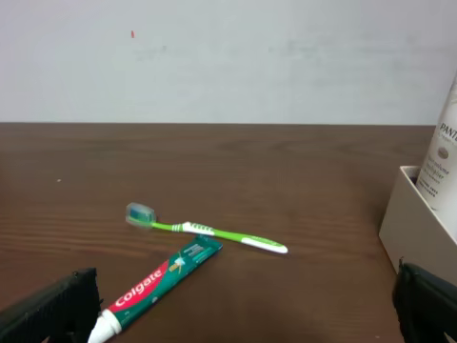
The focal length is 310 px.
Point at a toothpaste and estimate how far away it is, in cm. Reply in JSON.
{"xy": [127, 309], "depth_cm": 25.2}
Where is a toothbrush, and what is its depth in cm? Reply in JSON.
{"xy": [139, 213], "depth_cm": 35.6}
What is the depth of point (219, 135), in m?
0.573
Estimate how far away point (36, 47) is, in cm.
55.6
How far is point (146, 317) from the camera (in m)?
0.266
